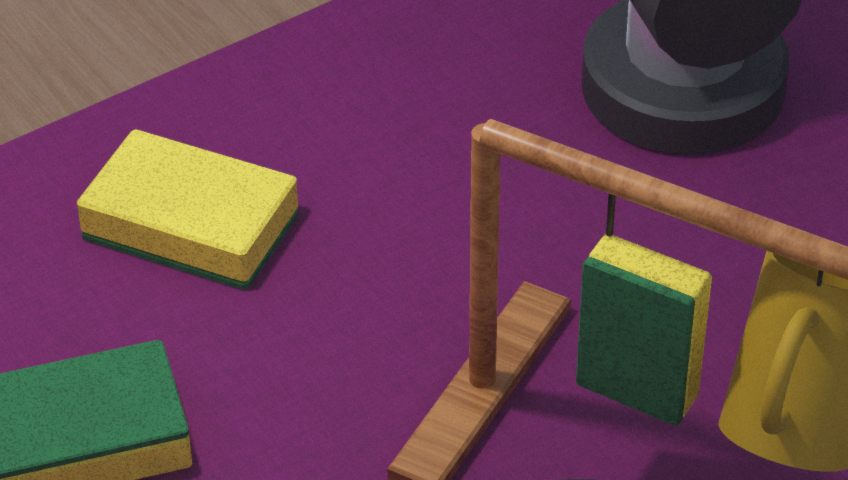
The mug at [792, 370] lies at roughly 1.13 m from the camera.
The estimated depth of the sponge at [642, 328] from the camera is 1.19 m.
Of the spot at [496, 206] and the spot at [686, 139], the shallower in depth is the spot at [496, 206].
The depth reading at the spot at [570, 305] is 1.37 m.
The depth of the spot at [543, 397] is 1.33 m.
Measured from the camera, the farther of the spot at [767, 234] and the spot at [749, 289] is the spot at [749, 289].
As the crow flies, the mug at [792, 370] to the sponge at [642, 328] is 0.09 m.
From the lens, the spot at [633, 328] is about 1.19 m away.
